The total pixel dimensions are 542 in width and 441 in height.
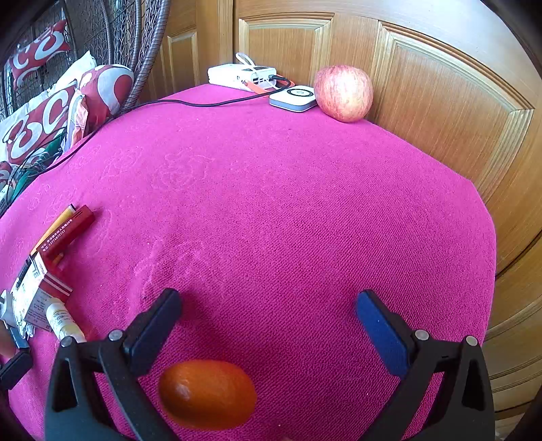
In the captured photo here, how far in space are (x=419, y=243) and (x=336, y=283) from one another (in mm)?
81

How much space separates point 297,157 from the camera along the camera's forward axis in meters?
0.19

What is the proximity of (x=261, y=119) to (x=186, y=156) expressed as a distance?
0.360ft

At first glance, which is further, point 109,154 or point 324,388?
point 109,154

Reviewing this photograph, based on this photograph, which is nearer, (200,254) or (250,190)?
(200,254)

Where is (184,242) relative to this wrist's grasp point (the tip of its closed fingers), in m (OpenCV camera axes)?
(-0.059, -0.028, 0.005)

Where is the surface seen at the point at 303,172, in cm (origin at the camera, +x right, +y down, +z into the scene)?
(3.0, -4.9, 17.6)

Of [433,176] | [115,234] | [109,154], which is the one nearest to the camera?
[115,234]

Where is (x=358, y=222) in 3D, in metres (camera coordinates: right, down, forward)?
(0.066, -0.005, 0.144)

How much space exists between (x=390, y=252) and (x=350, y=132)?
0.556 feet

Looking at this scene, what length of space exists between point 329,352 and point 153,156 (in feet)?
0.79

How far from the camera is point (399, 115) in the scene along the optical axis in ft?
0.73

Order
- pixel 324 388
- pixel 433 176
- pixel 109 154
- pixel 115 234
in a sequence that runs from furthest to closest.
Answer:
pixel 109 154, pixel 433 176, pixel 115 234, pixel 324 388

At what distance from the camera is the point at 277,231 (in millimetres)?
139

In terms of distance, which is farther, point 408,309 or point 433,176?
point 433,176

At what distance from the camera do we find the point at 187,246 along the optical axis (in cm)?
13.2

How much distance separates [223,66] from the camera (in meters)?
0.34

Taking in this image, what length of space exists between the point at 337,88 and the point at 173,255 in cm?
24.9

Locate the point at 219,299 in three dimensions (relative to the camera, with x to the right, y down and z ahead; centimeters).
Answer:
(-2.8, 4.0, 11.2)

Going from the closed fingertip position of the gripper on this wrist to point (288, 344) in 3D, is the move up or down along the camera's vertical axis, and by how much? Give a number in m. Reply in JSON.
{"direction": "down", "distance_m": 0.024}

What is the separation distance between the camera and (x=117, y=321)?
3.80 inches

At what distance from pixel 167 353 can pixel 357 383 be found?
105 mm

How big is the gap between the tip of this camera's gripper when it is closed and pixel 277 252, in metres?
0.02

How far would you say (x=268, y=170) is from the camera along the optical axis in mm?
177

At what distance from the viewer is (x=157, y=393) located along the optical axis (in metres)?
0.07

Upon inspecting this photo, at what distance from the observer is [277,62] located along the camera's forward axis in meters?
0.31

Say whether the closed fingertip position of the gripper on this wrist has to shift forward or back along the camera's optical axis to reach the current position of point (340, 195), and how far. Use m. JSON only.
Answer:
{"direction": "forward", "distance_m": 0.030}
